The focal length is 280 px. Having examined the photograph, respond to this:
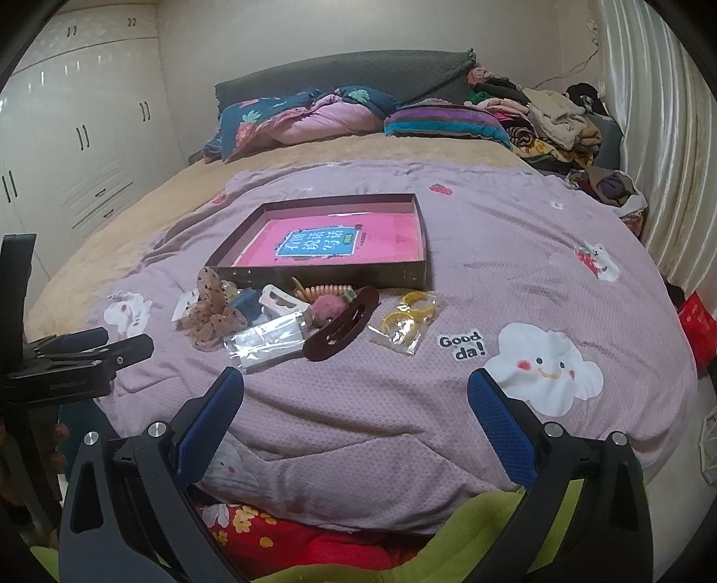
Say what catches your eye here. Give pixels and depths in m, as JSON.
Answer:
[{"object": "brown clip", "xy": [342, 330], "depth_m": 0.281}]

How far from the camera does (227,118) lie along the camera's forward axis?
1.206 metres

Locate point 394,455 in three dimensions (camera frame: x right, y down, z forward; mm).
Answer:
(33, 138, 206)

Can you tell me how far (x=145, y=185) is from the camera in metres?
1.885

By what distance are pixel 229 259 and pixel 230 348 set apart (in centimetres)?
19.9

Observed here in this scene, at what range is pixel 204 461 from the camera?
7.0 cm

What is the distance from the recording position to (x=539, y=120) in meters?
1.175

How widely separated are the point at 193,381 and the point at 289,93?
2.284 meters

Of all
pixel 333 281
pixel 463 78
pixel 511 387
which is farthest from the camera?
pixel 463 78

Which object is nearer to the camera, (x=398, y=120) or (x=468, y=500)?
(x=468, y=500)

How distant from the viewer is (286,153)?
1.142 meters

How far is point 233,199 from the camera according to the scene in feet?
2.146

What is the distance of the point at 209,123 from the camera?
2069 millimetres

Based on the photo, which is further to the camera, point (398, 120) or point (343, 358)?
point (398, 120)

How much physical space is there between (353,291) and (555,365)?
231 millimetres

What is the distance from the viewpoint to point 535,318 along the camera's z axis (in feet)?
0.866

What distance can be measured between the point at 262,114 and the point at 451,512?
161.8cm

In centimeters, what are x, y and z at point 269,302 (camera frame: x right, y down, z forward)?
(-10.2, 0.9, 31.1)
